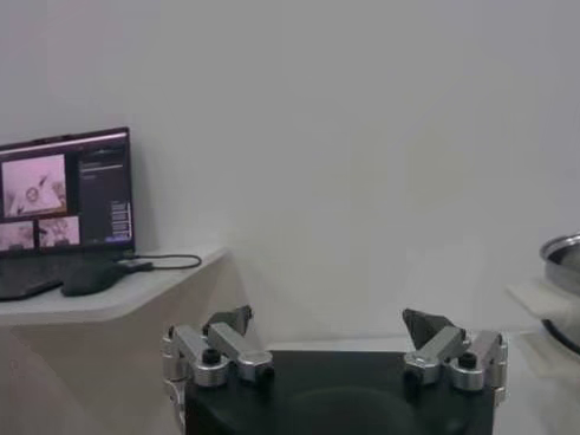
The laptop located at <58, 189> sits 815mm from the camera.
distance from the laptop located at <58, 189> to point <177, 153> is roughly 256mm
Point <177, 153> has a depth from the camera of 798mm.
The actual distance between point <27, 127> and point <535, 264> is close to 1065mm.
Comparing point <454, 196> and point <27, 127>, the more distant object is point <27, 127>.
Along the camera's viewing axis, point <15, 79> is 861mm out.
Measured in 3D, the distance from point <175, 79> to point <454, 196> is 583mm.
